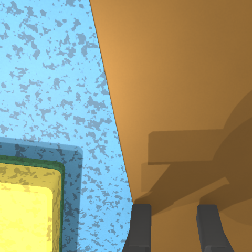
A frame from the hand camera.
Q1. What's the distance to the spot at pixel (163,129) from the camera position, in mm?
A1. 137 millimeters

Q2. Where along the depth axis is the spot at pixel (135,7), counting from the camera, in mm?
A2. 115 millimeters

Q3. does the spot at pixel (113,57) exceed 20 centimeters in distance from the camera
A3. no

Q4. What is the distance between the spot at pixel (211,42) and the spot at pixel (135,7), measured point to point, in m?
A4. 0.036 meters

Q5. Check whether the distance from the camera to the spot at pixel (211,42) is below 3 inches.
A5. no

